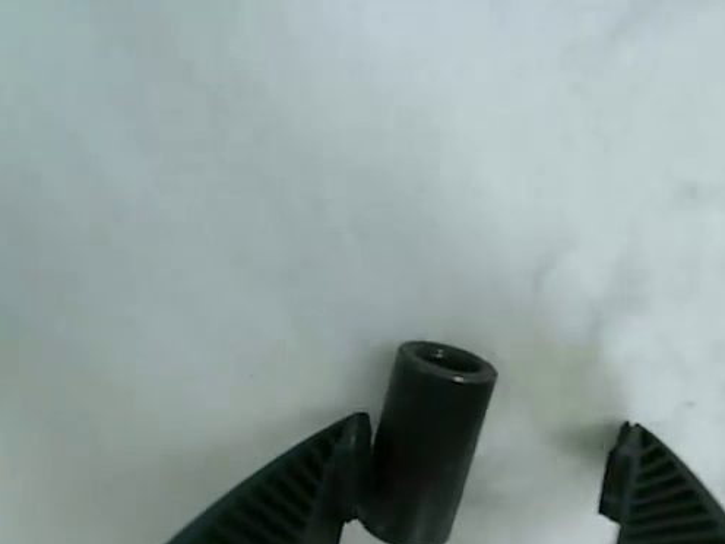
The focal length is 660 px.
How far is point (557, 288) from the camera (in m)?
0.139
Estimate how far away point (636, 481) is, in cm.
11.1
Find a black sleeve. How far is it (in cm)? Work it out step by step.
Pixel: (430, 446)
Opposite edges: (376, 432), (471, 460)
Size in the image = √((471 - 376)² + (460 - 432)²) = 99 px
Actual size ≈ 2.0 cm
Distance from the camera = focal length × actual size / size in the image = 660 × 2.0 / 99 = 13.3 cm
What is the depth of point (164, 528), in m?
0.163
